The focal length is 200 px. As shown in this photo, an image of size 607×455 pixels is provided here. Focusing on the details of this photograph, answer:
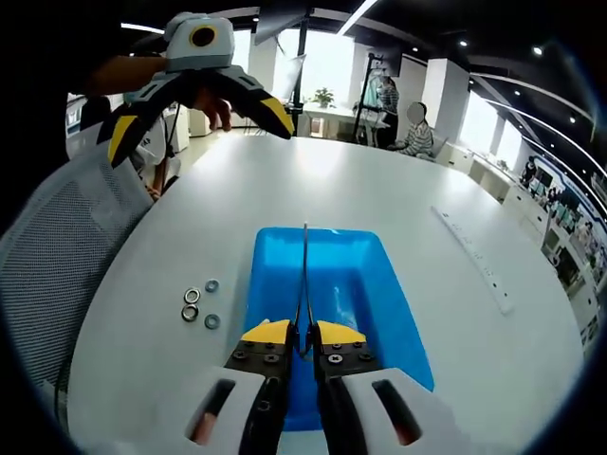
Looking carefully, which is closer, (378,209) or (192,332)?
(192,332)

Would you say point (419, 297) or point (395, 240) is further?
point (395, 240)

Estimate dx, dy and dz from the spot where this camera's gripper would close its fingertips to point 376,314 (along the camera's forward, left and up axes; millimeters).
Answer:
(44, -62, -17)

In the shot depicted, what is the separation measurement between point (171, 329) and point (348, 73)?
13.715 ft

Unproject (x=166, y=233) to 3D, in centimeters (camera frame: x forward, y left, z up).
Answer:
(23.7, 19.9, -0.4)

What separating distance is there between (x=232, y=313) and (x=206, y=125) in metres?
4.242

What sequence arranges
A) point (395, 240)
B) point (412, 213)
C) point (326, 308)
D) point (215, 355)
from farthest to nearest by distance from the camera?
point (412, 213) > point (395, 240) > point (326, 308) > point (215, 355)

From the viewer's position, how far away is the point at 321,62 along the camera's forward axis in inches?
106.91

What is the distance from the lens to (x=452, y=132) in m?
2.970

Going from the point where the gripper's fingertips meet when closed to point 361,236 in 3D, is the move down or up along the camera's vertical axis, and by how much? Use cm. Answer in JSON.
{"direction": "up", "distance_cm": 5.6}

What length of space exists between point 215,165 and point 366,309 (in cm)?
44.4

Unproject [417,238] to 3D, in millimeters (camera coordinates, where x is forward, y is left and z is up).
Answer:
(293, -185, -12)

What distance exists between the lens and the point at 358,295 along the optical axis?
19.7cm

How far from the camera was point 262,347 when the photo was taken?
0.076m

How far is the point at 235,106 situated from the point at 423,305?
300mm

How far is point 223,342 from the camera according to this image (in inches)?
5.68

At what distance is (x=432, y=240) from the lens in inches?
11.59

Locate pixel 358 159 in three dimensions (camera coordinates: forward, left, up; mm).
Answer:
(574, -165, 220)

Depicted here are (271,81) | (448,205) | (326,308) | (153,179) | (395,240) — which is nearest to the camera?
(326,308)

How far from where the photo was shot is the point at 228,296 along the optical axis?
0.600 feet

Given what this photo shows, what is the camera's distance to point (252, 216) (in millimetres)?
289

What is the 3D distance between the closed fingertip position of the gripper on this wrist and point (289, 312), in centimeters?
5.7

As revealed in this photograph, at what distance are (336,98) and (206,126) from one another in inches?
102.59

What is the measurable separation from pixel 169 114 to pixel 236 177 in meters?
3.200

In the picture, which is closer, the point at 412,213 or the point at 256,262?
the point at 256,262

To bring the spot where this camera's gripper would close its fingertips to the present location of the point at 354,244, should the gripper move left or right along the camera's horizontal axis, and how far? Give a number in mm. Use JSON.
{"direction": "right", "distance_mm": 47}

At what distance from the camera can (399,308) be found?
13.9 cm
